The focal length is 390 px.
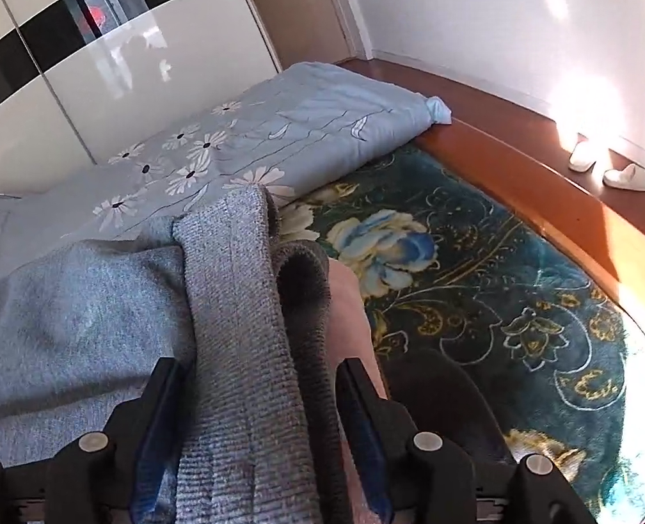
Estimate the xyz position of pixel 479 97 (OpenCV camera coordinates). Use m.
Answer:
(0.964, -0.958, 2.061)

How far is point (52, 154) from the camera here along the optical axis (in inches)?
62.16

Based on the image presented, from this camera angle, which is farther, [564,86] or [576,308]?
[564,86]

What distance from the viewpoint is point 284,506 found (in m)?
0.08

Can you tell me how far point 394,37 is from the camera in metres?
2.69

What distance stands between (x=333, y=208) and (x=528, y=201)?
343 millimetres

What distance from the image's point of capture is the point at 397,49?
2782mm

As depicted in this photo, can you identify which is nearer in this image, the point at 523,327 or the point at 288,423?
the point at 288,423

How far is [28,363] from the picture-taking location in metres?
0.13

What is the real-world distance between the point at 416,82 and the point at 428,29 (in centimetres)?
40.2

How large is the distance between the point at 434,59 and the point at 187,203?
2337 millimetres

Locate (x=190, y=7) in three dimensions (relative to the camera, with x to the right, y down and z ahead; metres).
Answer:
(-0.563, -1.197, 1.479)

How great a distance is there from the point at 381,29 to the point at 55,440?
3383 millimetres

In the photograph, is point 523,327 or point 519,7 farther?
point 519,7

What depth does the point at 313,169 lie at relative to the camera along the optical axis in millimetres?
742

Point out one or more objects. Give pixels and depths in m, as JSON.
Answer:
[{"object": "dark green flowered blanket", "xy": [514, 301], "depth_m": 0.433}]

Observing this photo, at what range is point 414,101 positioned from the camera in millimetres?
787

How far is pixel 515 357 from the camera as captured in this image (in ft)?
1.25
